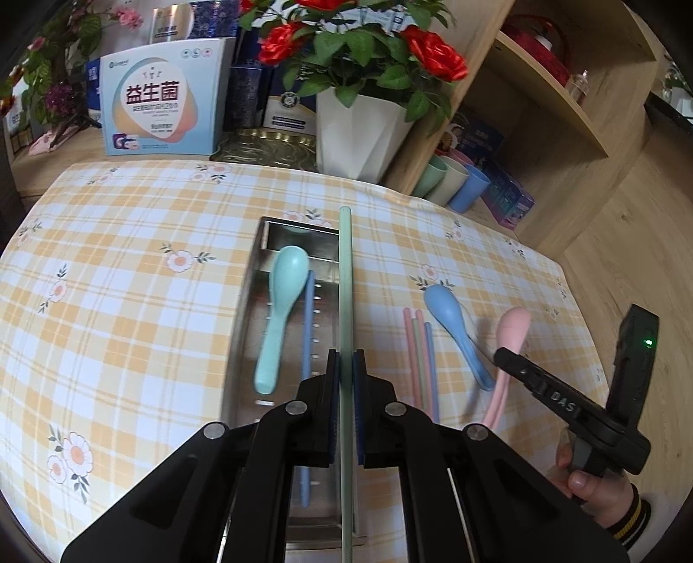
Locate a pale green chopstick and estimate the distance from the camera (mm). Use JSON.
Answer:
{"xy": [345, 282], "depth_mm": 142}

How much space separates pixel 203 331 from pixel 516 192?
0.725 m

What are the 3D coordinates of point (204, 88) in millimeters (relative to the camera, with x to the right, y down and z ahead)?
(-237, -338, 308)

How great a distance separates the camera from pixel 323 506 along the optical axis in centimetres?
15.1

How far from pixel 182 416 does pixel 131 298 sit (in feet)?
0.420

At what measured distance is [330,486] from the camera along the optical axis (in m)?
0.164

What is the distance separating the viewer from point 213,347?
206 millimetres

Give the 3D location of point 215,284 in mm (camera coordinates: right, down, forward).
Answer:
(-127, -3, 242)

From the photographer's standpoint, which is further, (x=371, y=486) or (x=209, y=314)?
(x=209, y=314)

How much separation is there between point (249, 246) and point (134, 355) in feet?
0.558

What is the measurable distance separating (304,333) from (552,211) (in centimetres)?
66.3

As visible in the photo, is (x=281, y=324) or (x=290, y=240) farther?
(x=290, y=240)

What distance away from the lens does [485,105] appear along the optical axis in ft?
1.812

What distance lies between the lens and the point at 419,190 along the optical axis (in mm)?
462

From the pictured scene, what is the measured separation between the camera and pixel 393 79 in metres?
0.238

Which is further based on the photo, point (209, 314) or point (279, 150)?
point (279, 150)

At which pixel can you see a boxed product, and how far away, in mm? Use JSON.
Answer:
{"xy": [160, 112], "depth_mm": 317}

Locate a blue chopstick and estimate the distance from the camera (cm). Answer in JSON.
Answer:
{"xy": [308, 329], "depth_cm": 24.0}

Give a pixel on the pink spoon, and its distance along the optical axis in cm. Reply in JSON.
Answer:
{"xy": [511, 329], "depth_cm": 21.9}

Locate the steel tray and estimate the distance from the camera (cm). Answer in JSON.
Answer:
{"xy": [242, 329], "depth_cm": 19.3}

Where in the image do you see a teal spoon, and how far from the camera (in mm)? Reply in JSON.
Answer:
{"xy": [282, 312], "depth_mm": 228}

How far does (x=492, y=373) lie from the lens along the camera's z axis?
0.282 m

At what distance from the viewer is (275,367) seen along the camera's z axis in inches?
7.83
